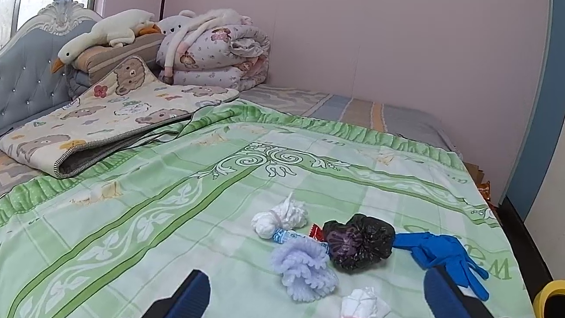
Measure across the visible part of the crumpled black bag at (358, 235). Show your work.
Actual size ≈ 7.0 cm
Edge pixels: (353, 215), (368, 269)
Size in the image = sqrt((368 - 353)^2 + (269 - 215)^2) = 56 px
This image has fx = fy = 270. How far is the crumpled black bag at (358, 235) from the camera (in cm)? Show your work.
Depth = focal length * actual size / size in the image = 270 * 7.0 / 56 = 33.8 cm
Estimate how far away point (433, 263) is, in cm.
32.1
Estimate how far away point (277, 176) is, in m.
0.53
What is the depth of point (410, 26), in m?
1.32
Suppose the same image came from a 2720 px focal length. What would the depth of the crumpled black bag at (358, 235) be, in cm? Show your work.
Depth = focal length * actual size / size in the image = 2720 * 7.0 / 56 = 340.0 cm
